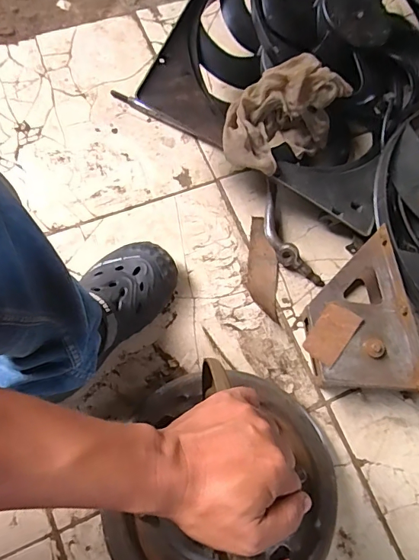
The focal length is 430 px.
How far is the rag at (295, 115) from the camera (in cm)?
68.8
